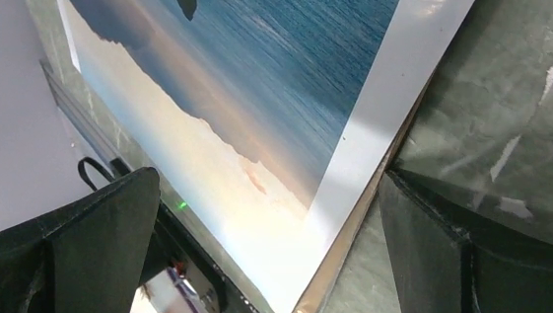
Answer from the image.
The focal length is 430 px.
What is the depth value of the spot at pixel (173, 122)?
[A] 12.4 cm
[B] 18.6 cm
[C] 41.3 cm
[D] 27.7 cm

D

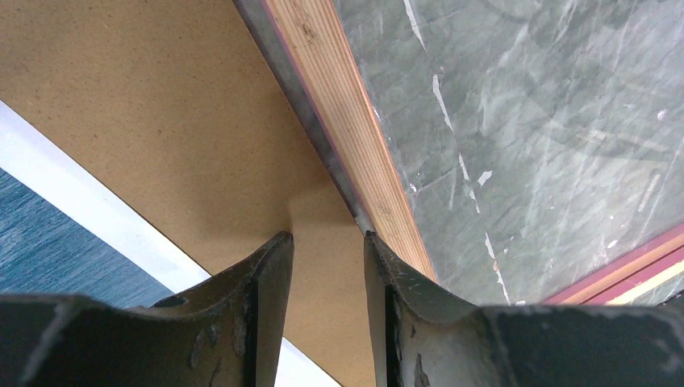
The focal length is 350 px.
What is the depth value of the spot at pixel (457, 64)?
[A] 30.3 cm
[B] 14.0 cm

B

